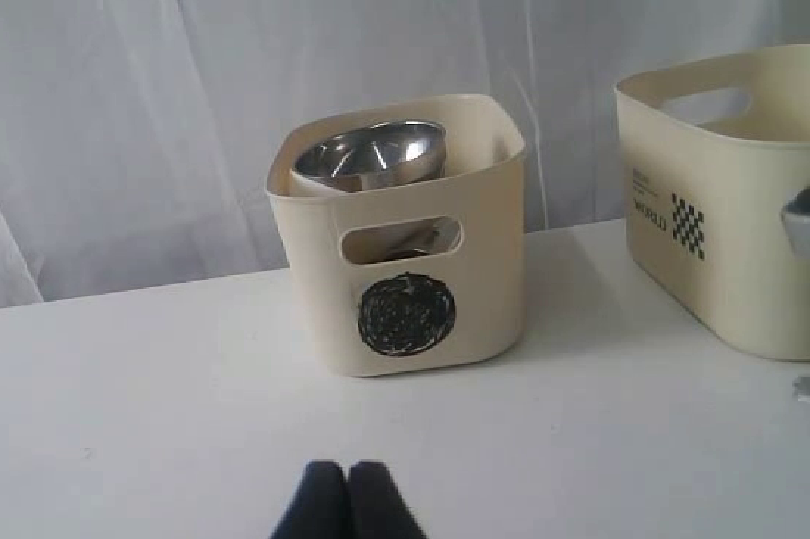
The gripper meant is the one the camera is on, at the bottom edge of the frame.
Q1. Is the circle bin at column 395, row 315 at a distance of less than 20 cm from the tips of the gripper fingers?
A1. Nope.

